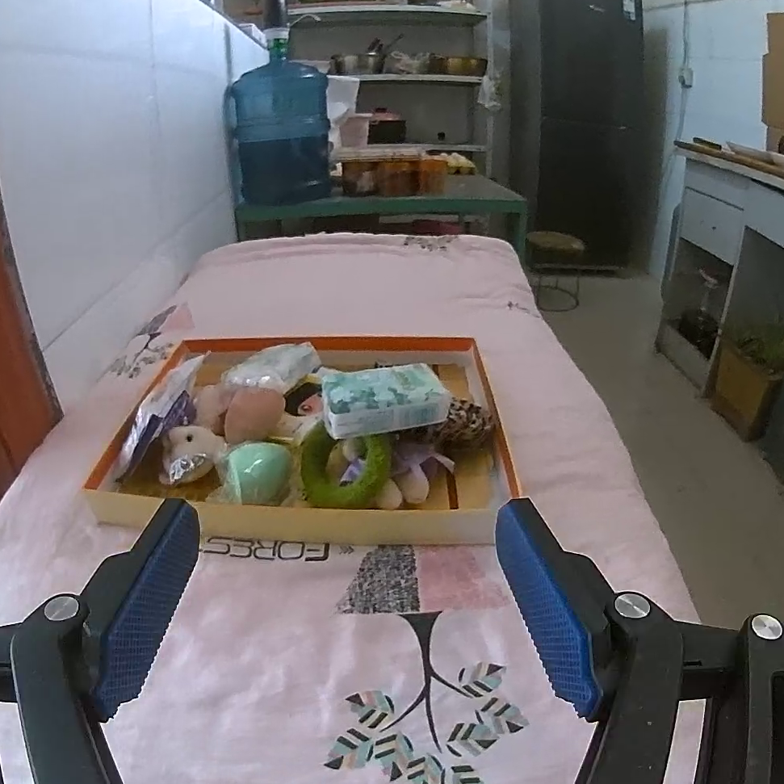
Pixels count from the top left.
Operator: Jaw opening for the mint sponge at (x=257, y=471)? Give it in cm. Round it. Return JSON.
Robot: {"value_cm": 5}
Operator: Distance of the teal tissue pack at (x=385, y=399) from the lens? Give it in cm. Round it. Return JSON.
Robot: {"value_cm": 31}
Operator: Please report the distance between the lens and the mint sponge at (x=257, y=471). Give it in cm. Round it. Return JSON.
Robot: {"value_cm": 32}
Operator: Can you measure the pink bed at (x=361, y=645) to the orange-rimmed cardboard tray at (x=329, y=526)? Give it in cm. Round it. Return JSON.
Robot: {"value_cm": 8}
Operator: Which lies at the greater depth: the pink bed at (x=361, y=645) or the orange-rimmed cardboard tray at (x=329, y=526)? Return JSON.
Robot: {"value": "orange-rimmed cardboard tray"}
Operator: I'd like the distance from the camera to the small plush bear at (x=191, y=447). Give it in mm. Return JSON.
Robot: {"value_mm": 346}
